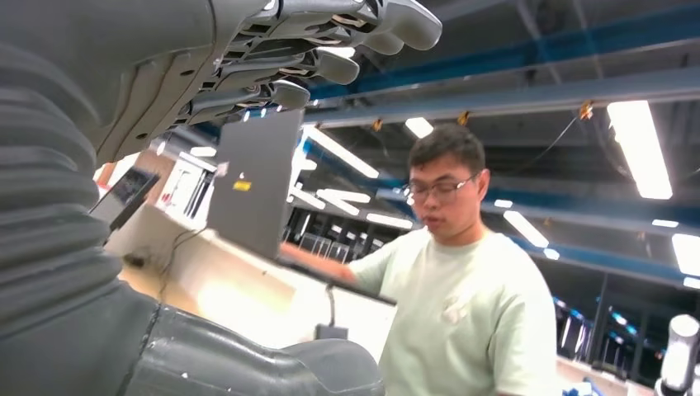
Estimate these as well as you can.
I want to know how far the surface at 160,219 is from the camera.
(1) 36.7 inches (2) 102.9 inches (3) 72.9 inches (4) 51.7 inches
4
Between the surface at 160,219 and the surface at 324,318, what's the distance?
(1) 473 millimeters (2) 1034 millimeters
2
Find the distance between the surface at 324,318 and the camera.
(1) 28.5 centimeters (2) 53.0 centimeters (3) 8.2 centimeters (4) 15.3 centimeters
2
